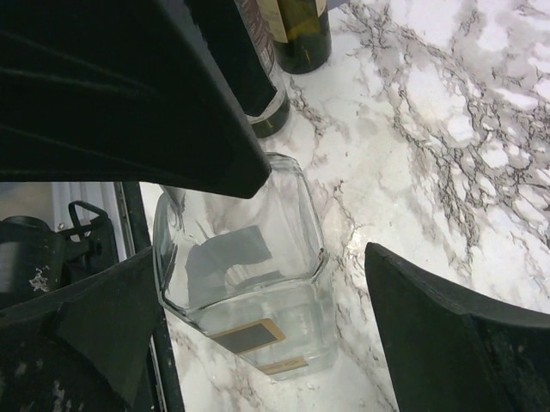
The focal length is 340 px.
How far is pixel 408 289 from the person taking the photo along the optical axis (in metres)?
0.099

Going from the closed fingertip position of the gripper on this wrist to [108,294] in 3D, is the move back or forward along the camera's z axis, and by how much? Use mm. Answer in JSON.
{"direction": "back", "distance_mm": 51}

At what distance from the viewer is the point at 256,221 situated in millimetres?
117

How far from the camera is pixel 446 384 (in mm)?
78

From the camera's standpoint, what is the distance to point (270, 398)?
0.936ft

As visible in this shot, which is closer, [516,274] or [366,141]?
[516,274]

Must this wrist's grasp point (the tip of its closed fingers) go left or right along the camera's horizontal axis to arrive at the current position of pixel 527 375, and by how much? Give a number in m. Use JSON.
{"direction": "right", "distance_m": 0.048}

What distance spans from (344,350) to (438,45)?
0.353m

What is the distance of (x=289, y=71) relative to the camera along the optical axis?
425 millimetres

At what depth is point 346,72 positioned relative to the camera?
1.330ft

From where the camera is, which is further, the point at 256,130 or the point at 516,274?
the point at 256,130

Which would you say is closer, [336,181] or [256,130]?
[336,181]

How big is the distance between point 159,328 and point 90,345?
0.278 meters

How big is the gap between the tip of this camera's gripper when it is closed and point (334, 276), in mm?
179

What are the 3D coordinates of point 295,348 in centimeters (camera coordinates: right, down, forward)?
(1.0, 7.6, 18.3)

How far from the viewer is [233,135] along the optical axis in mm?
68

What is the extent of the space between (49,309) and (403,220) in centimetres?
29.4

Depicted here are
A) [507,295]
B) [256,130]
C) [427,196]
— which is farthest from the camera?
[256,130]

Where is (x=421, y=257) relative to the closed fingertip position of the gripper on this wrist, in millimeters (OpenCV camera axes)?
(134, 24, 151)

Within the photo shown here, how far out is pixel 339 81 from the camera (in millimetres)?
402

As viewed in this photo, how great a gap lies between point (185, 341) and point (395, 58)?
389 millimetres

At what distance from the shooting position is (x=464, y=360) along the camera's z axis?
7.0 centimetres

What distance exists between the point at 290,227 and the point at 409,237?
0.223 m

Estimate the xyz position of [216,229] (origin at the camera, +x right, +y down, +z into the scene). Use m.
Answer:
(-0.021, 0.007, 0.116)

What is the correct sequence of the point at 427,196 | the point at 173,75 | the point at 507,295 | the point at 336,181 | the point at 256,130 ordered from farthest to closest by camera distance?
the point at 256,130 → the point at 336,181 → the point at 427,196 → the point at 507,295 → the point at 173,75

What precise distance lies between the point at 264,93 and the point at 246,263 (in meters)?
0.057

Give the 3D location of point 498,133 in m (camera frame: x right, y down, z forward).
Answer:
(0.217, -0.074, 0.327)
